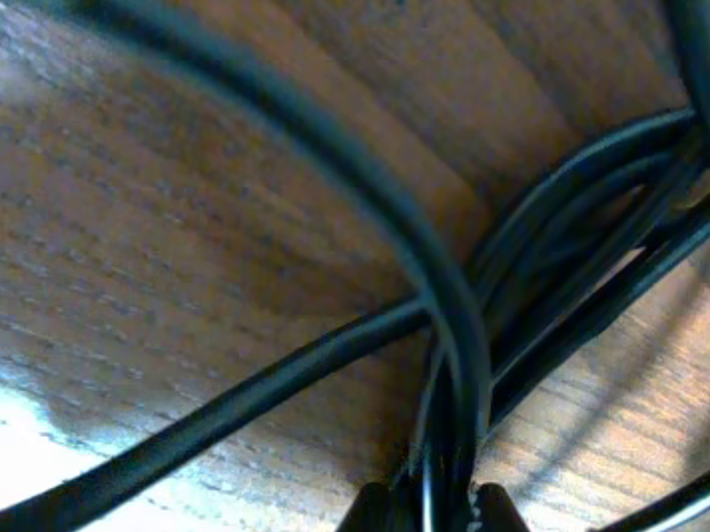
(1) I want to know how far point (304, 54) is from the camera. Report lengths in centimetres. Format: JSON
Solution: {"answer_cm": 7.2}
(2) What's the distance to point (124, 275) from the camera position, in centimetres? Format: JSON
Solution: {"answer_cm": 7.7}
(3) Estimate how far from the lens point (348, 489) is. Report lengths in centimetres. Format: JSON
Solution: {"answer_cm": 9.8}
(4) please estimate depth for point (509, 511)
Report lengths in centimetres. Format: JSON
Solution: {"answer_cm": 8.0}
(5) Say how far point (699, 46) is from point (304, 54). Report lengths in centimetres. Format: JSON
Solution: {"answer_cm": 5.2}
(6) From the camera, how far is point (699, 46), in centimetres? Format: JSON
Solution: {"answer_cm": 8.2}
(7) Give me the depth of point (417, 287). Report lengths in centimetres. Format: JSON
Solution: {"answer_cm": 8.6}
